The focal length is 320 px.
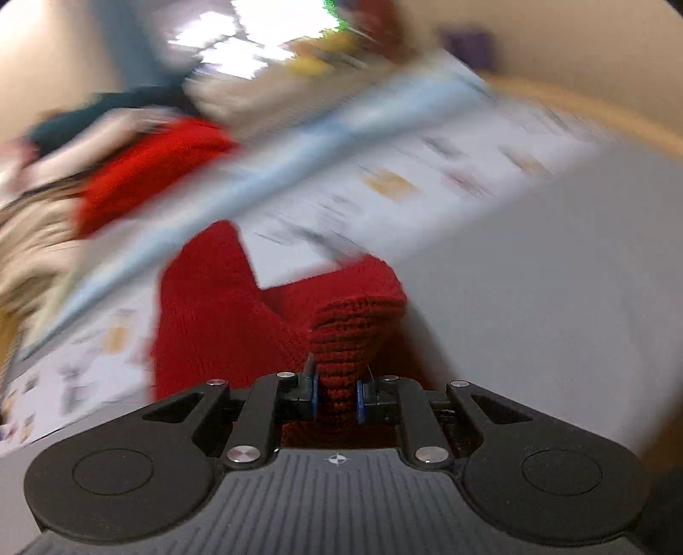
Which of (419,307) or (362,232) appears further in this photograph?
(362,232)

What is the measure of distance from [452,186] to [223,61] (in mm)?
2088

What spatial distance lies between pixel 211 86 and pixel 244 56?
0.901 meters

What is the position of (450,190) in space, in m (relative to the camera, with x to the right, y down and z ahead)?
(0.193, -0.168, 0.510)

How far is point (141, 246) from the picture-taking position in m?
0.805

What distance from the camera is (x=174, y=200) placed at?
0.861 meters

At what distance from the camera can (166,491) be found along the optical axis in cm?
4.2

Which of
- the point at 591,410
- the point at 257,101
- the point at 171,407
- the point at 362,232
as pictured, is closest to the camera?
the point at 171,407

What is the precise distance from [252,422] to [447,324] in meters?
0.296

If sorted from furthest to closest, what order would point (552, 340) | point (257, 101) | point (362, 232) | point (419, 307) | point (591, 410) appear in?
point (257, 101), point (362, 232), point (419, 307), point (552, 340), point (591, 410)

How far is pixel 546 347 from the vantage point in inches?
10.51

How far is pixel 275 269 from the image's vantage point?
1.688 ft

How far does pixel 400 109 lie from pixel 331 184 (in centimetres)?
38.5

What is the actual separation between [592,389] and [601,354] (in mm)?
41

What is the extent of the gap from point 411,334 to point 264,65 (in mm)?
2013

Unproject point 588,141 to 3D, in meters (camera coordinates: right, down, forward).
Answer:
(0.550, -0.322, 0.486)

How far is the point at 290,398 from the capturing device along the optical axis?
0.299 ft

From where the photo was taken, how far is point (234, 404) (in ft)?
0.276

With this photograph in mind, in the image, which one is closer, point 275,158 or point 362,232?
point 362,232

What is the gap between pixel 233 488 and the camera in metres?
0.047

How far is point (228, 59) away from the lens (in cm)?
171.1

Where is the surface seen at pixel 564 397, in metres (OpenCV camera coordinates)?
(0.206, 0.100, 0.226)

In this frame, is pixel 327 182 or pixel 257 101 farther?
pixel 257 101
